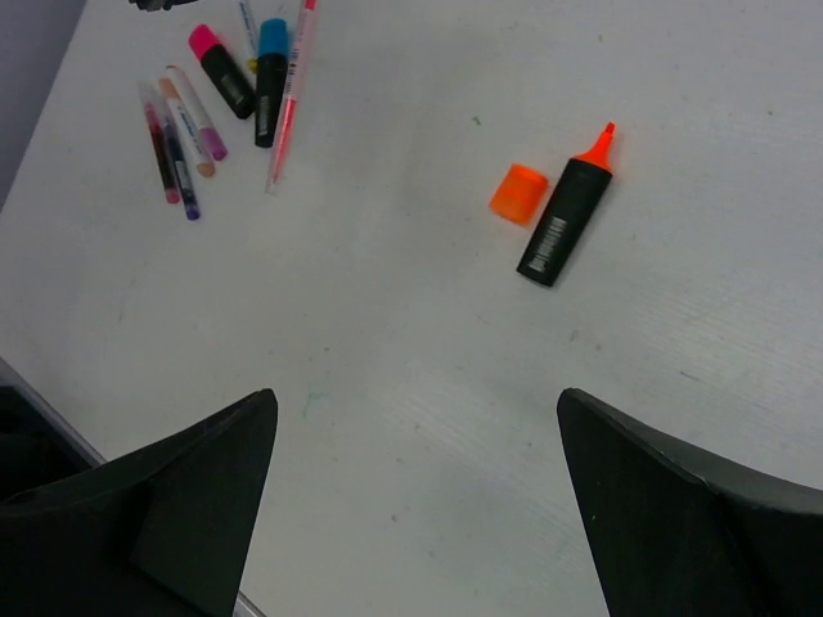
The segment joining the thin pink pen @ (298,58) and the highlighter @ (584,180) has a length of 0.267 meters.
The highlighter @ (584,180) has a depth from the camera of 0.287 meters.
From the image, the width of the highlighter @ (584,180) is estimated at 0.026 meters.
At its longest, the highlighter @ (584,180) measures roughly 0.101 meters.
